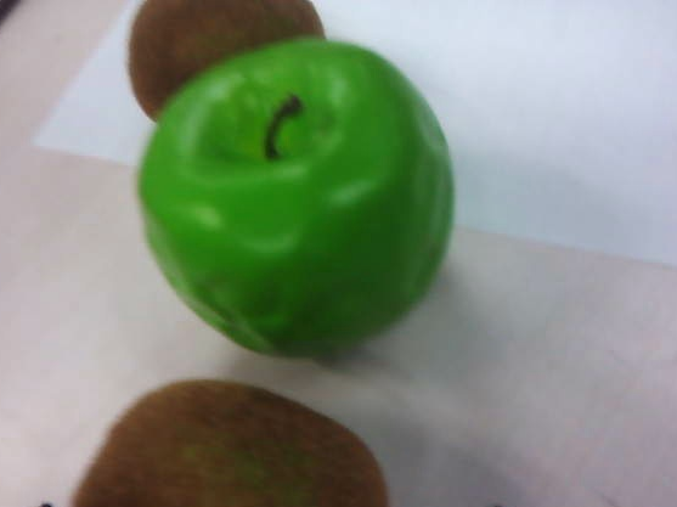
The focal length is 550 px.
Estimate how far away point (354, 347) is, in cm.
16.8
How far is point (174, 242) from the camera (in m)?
0.122
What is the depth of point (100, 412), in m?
0.179
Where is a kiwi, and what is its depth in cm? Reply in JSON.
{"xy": [221, 480], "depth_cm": 10.8}
